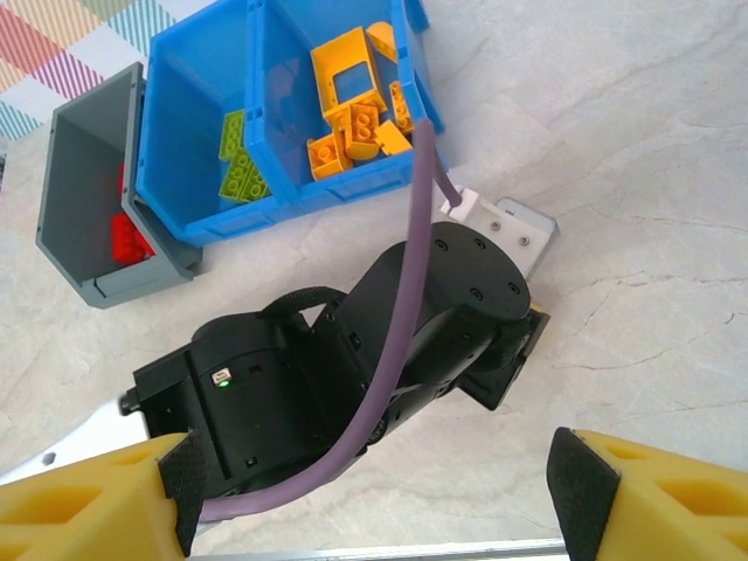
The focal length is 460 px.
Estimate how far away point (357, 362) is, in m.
0.20
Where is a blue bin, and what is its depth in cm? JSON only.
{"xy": [237, 55], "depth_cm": 54.8}
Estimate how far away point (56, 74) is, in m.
0.73
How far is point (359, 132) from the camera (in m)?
0.47
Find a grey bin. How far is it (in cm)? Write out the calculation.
Position in the image: (95, 134)
Edge pixels: (72, 101), (135, 298)
Apparent size = √((135 - 72)² + (298 - 101)²) = 207 px
Physical size ≈ 26.0 cm
Depth = focal length · physical size / apparent size = 460 · 26.0 / 207 = 57.8 cm
